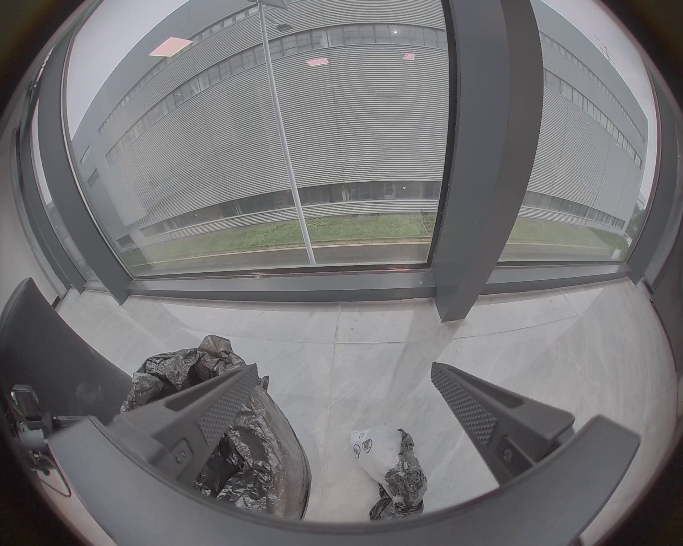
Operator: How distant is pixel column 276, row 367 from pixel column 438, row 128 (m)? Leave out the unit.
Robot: 0.60
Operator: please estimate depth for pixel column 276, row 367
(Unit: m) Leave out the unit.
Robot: 0.38
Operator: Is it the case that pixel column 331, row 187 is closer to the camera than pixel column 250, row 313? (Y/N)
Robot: Y
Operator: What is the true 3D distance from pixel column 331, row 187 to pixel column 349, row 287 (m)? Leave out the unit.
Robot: 0.25
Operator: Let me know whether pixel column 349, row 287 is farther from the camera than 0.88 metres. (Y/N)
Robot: N
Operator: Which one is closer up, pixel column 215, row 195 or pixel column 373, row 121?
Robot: pixel column 373, row 121
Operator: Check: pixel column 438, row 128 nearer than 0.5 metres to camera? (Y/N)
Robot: Y
